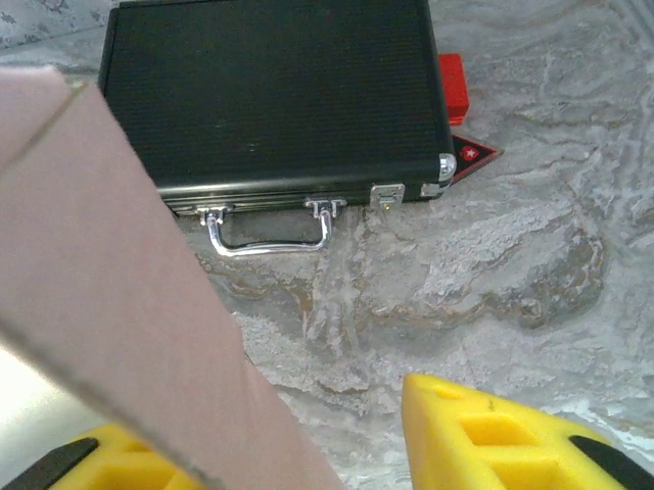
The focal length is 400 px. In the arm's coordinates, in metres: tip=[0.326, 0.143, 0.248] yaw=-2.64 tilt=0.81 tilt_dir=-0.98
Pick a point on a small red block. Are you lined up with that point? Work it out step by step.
Small red block: at (454, 86)
Spot straight below the gripper: (360, 398)
Error right in the picture ≈ 0.098 m
Error up in the picture ≈ 0.266 m
Picture right, in the arm's axes = (cos(yaw), sin(yaw)) = (cos(-2.64), sin(-2.64)) = (-0.877, -0.481)
Picture up, in the arm's axes = (-sin(yaw), cos(yaw)) = (0.481, -0.877)
Move = error right · picture right + error up · picture up = 0.098 · (-0.877, -0.481) + 0.266 · (0.481, -0.877) = (0.042, -0.280) m
Goal = tip + move = (0.326, 0.143) + (0.042, -0.280) = (0.368, -0.137) m
Length of the move = √(0.042² + (-0.280)²) = 0.283 m
Lined up (within 0.02 m)? 0.283 ≥ 0.02, so no
